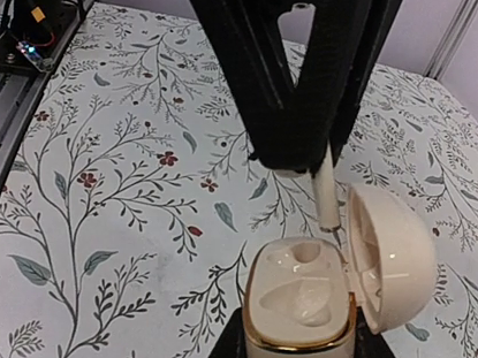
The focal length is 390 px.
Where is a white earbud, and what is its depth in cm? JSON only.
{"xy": [326, 199], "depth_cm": 9.7}
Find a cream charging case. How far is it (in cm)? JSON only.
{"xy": [296, 314], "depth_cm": 7.1}
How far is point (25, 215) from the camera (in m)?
0.23
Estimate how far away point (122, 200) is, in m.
0.28
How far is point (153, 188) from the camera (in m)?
0.30
